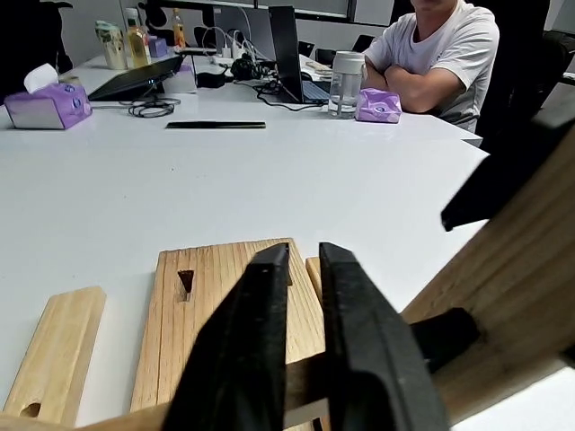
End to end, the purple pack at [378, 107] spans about 0.12 m.
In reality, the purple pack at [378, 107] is 0.08 m wide.
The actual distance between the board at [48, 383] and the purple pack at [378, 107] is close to 0.82 m.
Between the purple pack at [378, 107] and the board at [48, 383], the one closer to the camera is the board.
